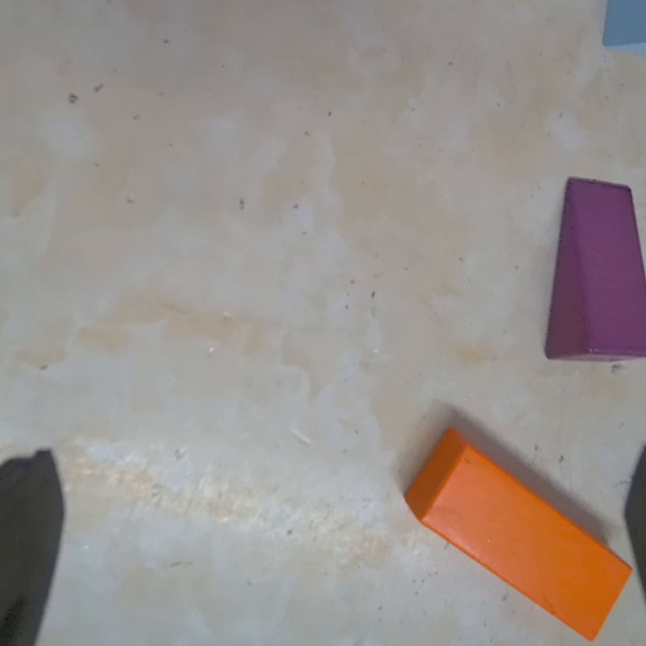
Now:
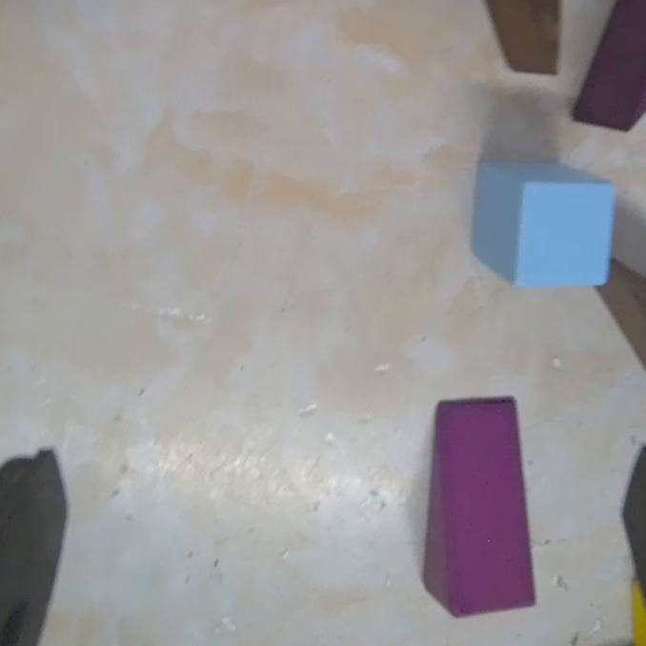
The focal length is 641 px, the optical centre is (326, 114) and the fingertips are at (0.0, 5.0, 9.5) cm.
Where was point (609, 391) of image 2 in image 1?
out of view
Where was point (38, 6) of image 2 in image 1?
out of view
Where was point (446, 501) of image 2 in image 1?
[571, 273]
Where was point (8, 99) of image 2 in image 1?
out of view
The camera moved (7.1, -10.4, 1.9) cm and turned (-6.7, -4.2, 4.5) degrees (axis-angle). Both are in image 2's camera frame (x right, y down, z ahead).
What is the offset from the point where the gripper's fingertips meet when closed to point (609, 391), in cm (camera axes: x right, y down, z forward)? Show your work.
Match in image 1: out of view, so can't triangulate
Estimated depth: about 22.9 cm
Right of the camera: about 10.1 cm
Down from the camera: about 9.2 cm
Offset = (right, down, depth) - fingertips = (10.1, 9.2, 22.9) - (0.0, 5.0, 9.5) = (10.1, 4.2, 13.4) cm
Between the fingers? no
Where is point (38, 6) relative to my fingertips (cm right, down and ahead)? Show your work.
Match in image 1: out of view, so can't triangulate
Estimated depth: about 17.4 cm
Right of the camera: about -7.9 cm
Down from the camera: about -2.8 cm
Offset = (right, down, depth) - fingertips = (-7.9, -2.8, 17.4) - (0.0, 5.0, 9.5) = (-7.9, -7.8, 7.9) cm
Between the fingers? no
